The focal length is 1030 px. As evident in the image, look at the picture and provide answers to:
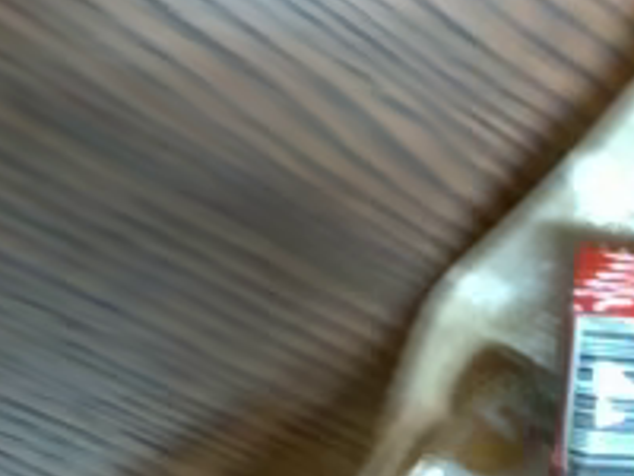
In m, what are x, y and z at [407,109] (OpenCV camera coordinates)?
(0.014, -0.020, 0.163)

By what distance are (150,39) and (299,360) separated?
2.33 inches

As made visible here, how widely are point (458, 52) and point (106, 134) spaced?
0.184ft

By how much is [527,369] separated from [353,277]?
3.2 cm

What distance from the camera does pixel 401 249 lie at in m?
0.171

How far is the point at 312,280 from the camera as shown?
0.169 meters

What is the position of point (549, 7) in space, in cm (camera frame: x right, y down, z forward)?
(3.7, -3.7, 16.3)

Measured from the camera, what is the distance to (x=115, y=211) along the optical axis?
0.157 m

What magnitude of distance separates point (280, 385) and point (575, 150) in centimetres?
6.3

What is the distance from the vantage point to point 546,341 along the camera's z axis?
16.9cm

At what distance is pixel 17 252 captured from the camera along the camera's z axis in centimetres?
15.6

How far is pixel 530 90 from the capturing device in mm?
167

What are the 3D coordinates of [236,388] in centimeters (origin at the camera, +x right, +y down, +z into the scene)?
(-1.4, 2.5, 17.3)

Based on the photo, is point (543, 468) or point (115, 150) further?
point (543, 468)

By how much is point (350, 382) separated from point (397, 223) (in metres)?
0.029

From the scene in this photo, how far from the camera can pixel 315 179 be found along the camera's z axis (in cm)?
16.3

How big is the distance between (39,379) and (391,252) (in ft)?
0.197

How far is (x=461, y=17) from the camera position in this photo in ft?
0.523

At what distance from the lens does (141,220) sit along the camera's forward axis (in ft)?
0.521
